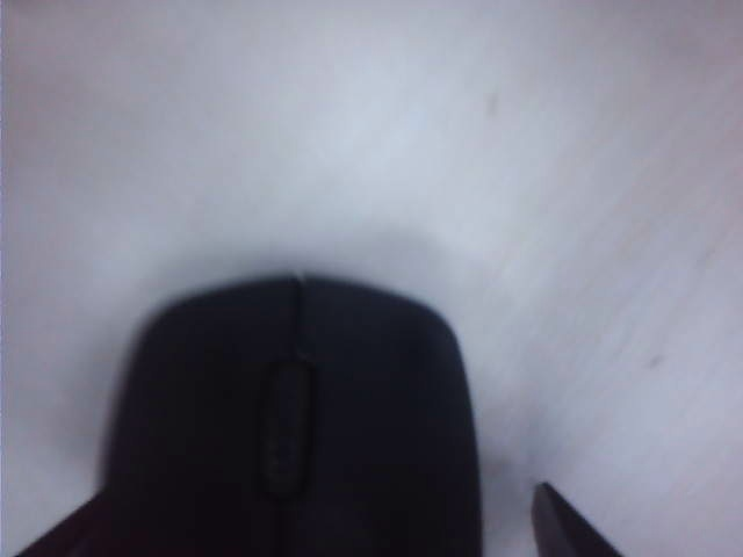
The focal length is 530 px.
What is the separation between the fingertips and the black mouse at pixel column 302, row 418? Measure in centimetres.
1.5 centimetres.
